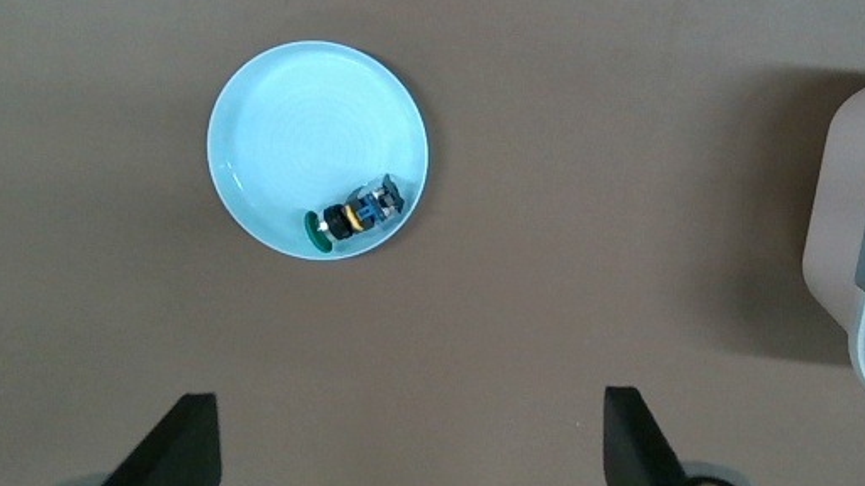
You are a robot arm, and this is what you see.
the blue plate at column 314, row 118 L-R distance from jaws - left by 4.3 in
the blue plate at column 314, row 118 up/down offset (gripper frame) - up by 2.3 in
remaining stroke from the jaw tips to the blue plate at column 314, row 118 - 15.4 in
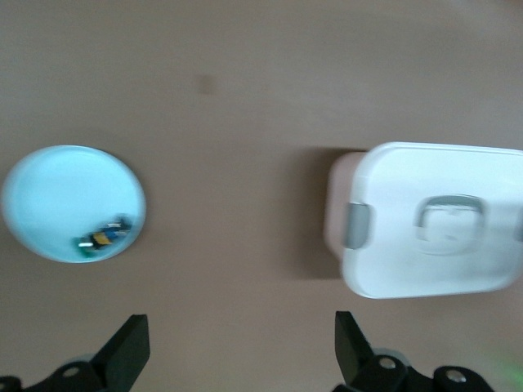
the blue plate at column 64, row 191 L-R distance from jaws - left by 11.8 in
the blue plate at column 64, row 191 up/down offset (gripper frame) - up by 1.8 in
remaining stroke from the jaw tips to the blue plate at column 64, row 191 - 12.8 in
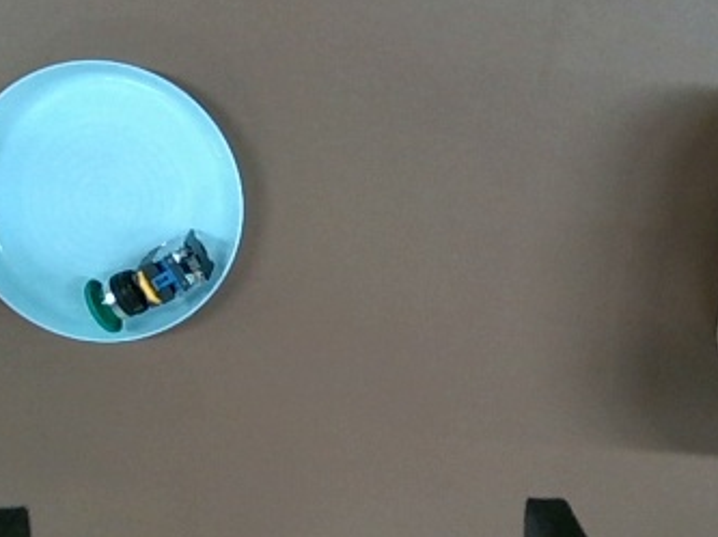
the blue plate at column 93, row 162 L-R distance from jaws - left by 5.8 in
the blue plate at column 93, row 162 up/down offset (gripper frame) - up by 2.2 in
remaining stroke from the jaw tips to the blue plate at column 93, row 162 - 15.1 in
